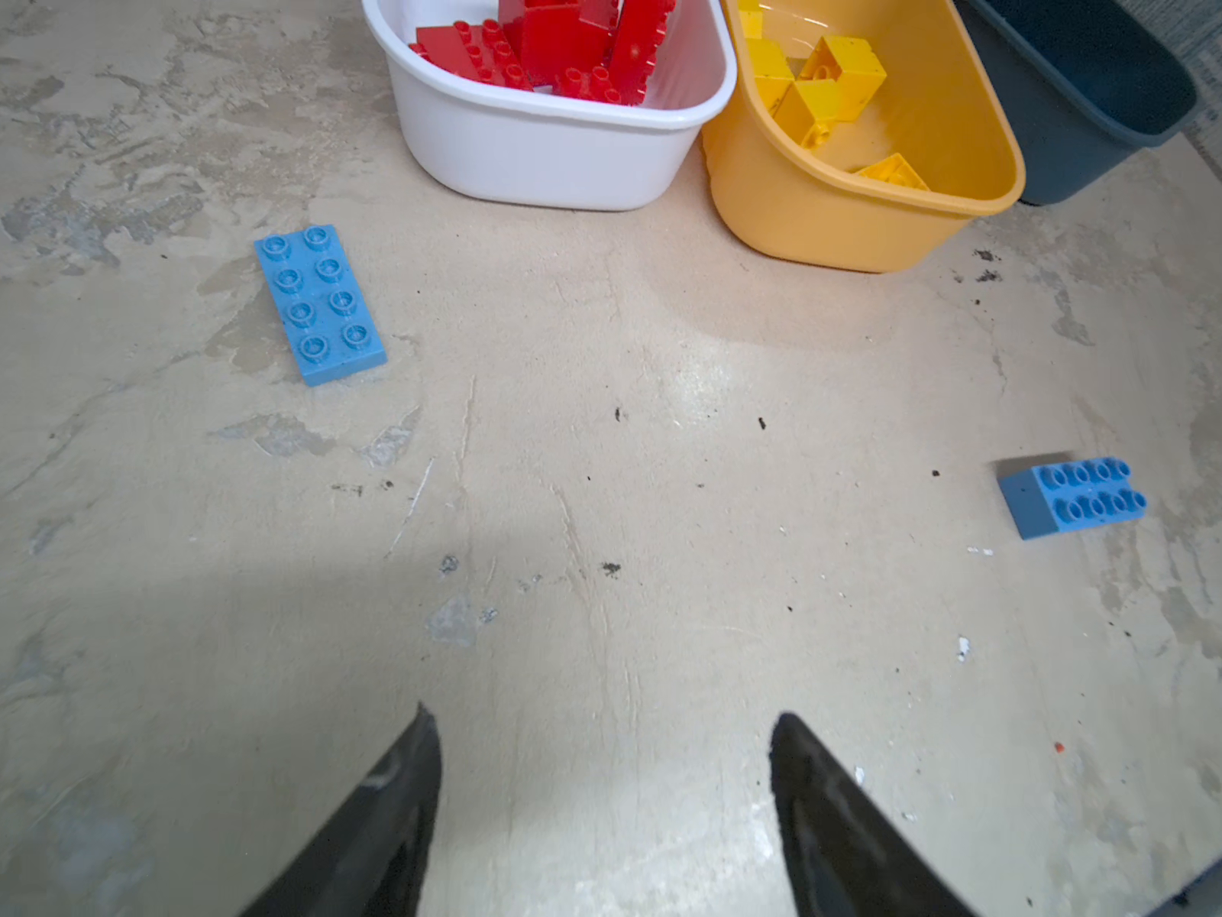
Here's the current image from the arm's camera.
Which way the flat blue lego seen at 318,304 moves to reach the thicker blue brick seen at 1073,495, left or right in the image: right.
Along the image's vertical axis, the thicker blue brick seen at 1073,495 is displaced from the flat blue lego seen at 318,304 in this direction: down.
